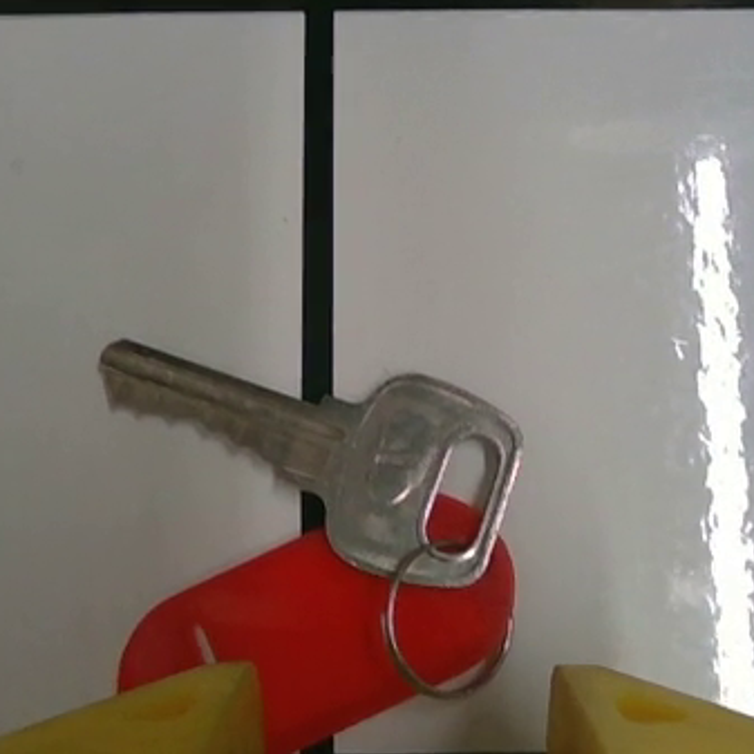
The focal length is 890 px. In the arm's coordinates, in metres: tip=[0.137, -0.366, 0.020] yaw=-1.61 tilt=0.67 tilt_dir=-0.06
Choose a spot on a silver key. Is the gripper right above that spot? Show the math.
Silver key: at (287, 428)
Where the gripper would land: (405, 692)
Offset right in the picture ~ -0.014 m
Offset up in the picture ~ 0.031 m
Picture right, in the arm's axes = (cos(yaw), sin(yaw)) = (cos(-1.61), sin(-1.61)) = (-0.039, -0.999)
Picture up, in the arm's axes = (-sin(yaw), cos(yaw)) = (0.999, -0.039)
Move = offset right * picture right + offset up * picture up = -0.014 * (-0.039, -0.999) + 0.031 * (0.999, -0.039) = (0.032, 0.013) m
Target = tip + move = (0.137, -0.366) + (0.032, 0.013) = (0.169, -0.353) m
Distance to move = sqrt(0.032**2 + 0.013**2) = 0.035 m
Lined up (within 0.02 m)? 0.035 >= 0.02, so no
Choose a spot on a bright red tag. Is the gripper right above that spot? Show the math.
Bright red tag: at (276, 647)
Where the gripper would land: (405, 692)
Offset right in the picture ~ -0.015 m
Offset up in the picture ~ 0.005 m
Picture right, in the arm's axes = (cos(yaw), sin(yaw)) = (cos(-1.61), sin(-1.61)) = (-0.039, -0.999)
Picture up, in the arm's axes = (-sin(yaw), cos(yaw)) = (0.999, -0.039)
Move = offset right * picture right + offset up * picture up = -0.015 * (-0.039, -0.999) + 0.005 * (0.999, -0.039) = (0.006, 0.015) m
Target = tip + move = (0.137, -0.366) + (0.006, 0.015) = (0.143, -0.351) m
Distance to move = sqrt(0.006**2 + 0.015**2) = 0.016 m
Lined up (within 0.02 m)? 0.016 < 0.02, so yes
